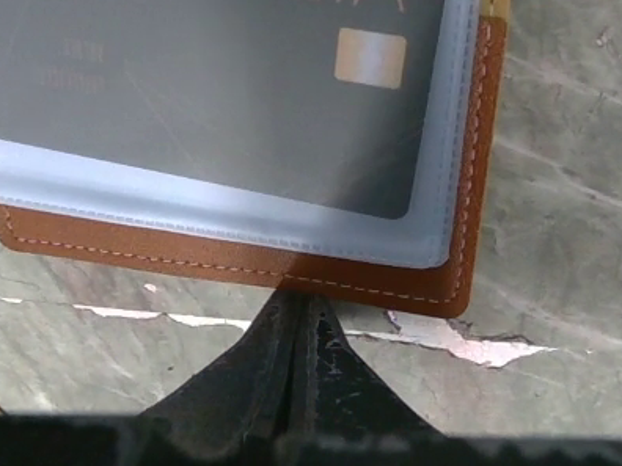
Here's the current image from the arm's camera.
Judging from the image, how far is the surface at <402, 32> from the surface at <121, 115>? Measure in centimetres. Number only. 5.4
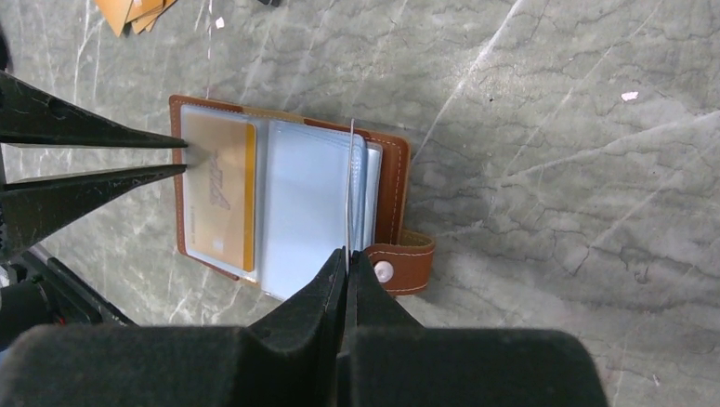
Judging from the image, how far is the surface at <514, 109> from the surface at <82, 122>? Measure in centimetres. Number only. 17.3
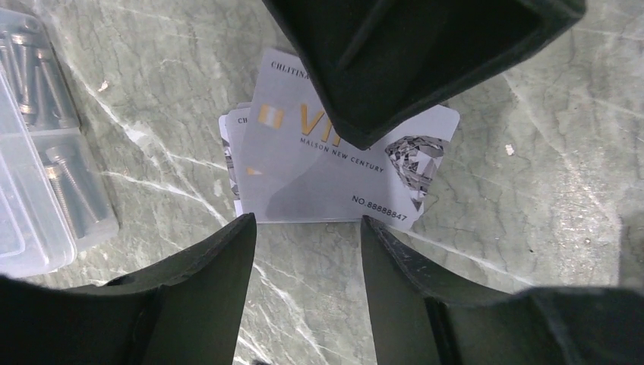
Judging from the image, how far is the surface at <351, 156> from the surface at <242, 149>? Measure in centimetres. Number only. 5.5
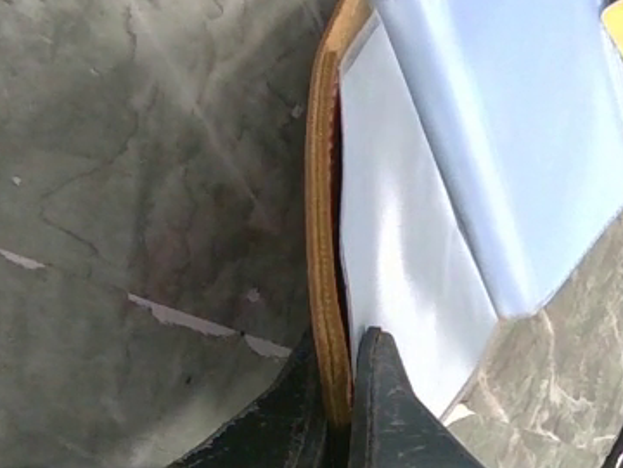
Judging from the image, how far is the surface at <412, 149> from the surface at <615, 229>? Measure in centimetres. Number only. 10.7
